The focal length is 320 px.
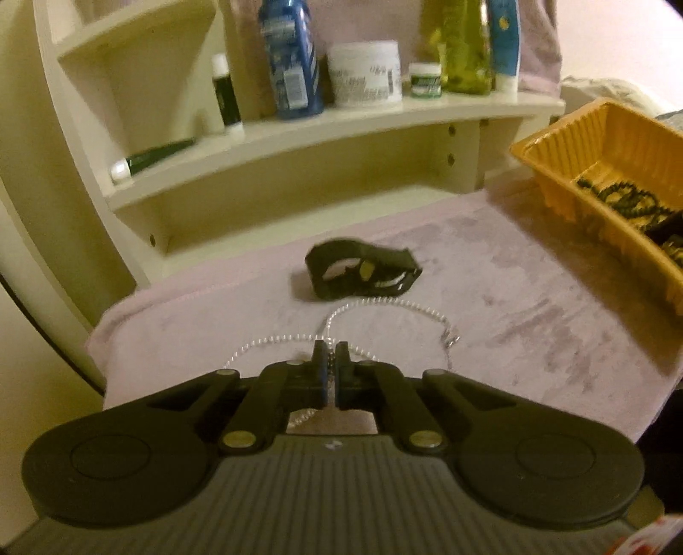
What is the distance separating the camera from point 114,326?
20.6cm

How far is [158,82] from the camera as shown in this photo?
215 mm

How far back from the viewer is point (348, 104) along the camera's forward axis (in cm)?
23.0

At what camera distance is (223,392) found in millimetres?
80

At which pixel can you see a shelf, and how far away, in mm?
[384,115], 214 mm

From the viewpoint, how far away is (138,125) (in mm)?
231

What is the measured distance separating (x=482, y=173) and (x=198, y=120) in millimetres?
273

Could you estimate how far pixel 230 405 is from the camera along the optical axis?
0.081 m

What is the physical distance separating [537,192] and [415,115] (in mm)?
161

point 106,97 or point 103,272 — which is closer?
point 106,97

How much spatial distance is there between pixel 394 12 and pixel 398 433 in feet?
1.055

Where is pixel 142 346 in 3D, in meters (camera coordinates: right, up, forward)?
(-0.133, -0.052, 0.189)

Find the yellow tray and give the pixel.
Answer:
(551,171)

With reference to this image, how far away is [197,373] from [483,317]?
0.569 ft

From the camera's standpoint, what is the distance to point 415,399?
7.7 centimetres

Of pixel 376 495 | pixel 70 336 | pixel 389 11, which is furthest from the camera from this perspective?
pixel 70 336

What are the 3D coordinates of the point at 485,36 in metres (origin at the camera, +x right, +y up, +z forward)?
(0.144, 0.223, 0.216)

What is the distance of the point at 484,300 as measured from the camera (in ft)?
0.607

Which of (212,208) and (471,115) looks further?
(212,208)

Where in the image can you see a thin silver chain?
(386, 300)

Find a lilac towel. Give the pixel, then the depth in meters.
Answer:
[491,308], 0.179 meters
